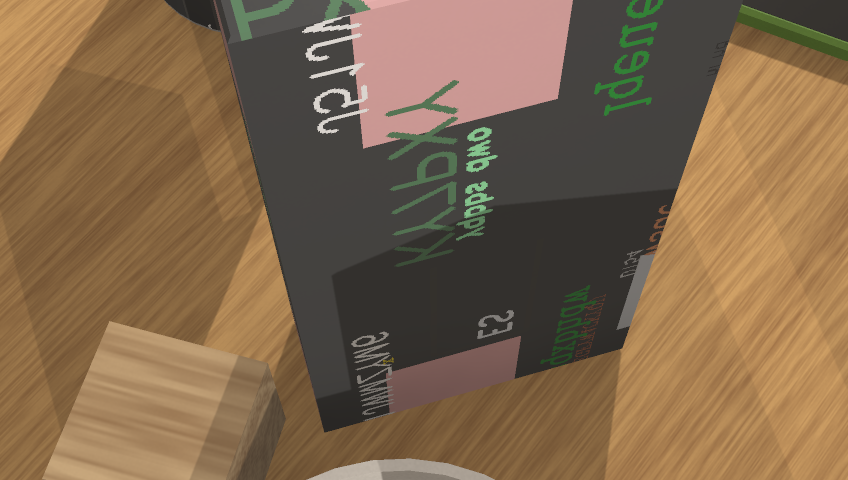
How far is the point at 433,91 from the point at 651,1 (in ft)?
0.129

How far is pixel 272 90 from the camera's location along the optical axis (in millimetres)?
200

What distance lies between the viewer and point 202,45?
1.339 ft

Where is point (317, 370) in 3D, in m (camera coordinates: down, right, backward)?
(0.032, -0.026, -0.307)

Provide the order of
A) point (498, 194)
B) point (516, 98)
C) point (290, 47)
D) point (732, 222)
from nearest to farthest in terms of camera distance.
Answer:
point (290, 47) < point (516, 98) < point (498, 194) < point (732, 222)

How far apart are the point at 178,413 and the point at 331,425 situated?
0.051m

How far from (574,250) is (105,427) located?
0.121 m

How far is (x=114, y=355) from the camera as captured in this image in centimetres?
31.4

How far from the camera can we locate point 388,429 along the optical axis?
0.348m

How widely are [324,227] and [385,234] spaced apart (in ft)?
0.050

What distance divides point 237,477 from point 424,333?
5.9cm

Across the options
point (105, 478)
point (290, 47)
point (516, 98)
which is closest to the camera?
point (290, 47)

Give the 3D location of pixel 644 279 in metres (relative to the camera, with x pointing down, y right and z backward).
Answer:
(0.010, 0.055, -0.317)

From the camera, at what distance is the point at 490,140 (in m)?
0.234

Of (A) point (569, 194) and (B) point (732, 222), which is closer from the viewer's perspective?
(A) point (569, 194)

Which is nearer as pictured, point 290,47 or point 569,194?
point 290,47

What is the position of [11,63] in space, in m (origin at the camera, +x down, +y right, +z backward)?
(-0.057, -0.133, -0.406)

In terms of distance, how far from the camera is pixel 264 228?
1.238ft

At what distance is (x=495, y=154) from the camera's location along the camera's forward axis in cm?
23.9

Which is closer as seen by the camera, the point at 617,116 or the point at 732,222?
the point at 617,116

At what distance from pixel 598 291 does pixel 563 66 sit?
4.22 inches

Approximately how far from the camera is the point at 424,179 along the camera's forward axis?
0.785 feet

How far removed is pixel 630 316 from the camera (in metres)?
0.337
